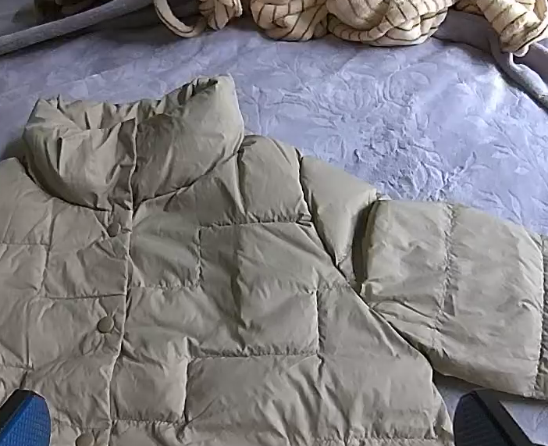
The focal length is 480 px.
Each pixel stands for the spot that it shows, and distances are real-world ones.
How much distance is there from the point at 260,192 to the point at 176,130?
0.325 feet

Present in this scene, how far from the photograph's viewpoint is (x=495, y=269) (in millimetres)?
385

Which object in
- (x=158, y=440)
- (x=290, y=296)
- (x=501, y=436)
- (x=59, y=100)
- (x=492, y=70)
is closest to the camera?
(x=501, y=436)

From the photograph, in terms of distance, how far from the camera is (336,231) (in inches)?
16.05

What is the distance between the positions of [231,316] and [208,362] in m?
0.044

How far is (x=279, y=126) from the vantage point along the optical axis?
51.5 cm

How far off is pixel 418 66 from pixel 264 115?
0.222 metres

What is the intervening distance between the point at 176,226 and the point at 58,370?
168mm

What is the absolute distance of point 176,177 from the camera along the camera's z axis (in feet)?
1.439

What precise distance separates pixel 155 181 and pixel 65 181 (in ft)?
0.297

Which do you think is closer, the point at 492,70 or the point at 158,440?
the point at 158,440

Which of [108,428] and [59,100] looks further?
[59,100]

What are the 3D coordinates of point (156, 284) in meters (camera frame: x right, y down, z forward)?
(-0.101, 0.053, 0.403)

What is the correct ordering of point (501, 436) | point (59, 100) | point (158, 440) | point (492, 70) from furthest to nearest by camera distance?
point (492, 70)
point (59, 100)
point (158, 440)
point (501, 436)

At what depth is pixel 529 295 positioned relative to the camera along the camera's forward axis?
37.0cm

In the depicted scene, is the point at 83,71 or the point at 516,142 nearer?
the point at 516,142

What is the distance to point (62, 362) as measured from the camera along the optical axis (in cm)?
34.2

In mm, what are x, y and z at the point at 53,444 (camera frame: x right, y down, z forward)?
(-159, 158, 293)

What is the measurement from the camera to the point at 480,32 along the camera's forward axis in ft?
1.961

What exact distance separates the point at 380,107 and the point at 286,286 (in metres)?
0.265

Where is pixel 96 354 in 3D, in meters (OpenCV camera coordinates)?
(-0.140, 0.102, 0.349)

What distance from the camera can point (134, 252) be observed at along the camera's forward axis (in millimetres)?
421

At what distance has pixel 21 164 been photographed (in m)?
0.456
